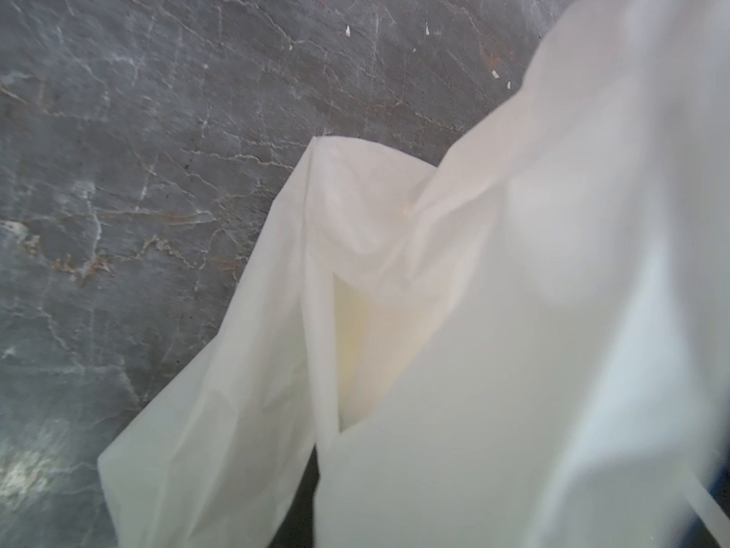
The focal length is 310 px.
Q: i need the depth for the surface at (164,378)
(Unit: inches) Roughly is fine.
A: 4 inches, roughly.
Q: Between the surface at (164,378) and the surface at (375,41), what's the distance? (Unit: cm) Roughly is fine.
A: It's about 16 centimeters.
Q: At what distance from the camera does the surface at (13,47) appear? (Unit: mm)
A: The camera is 80 millimeters from the surface at (13,47).
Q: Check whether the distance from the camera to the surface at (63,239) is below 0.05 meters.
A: no
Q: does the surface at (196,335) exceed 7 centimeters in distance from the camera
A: yes
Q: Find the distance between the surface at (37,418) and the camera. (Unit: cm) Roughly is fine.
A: The surface at (37,418) sits about 8 centimeters away.
